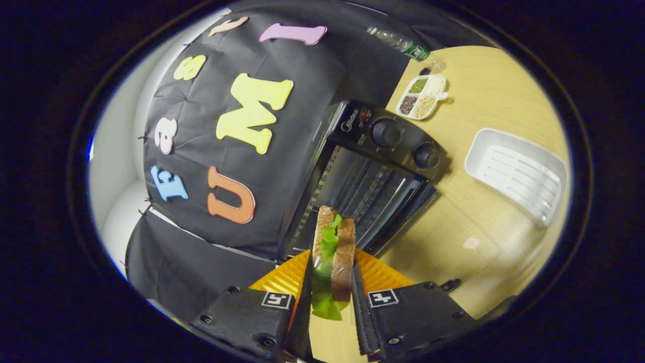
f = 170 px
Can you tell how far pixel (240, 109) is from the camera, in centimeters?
54
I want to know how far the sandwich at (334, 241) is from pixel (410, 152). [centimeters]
17
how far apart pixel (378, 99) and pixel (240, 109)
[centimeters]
57
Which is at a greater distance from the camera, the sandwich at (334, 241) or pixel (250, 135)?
pixel (250, 135)
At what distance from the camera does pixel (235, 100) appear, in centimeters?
52
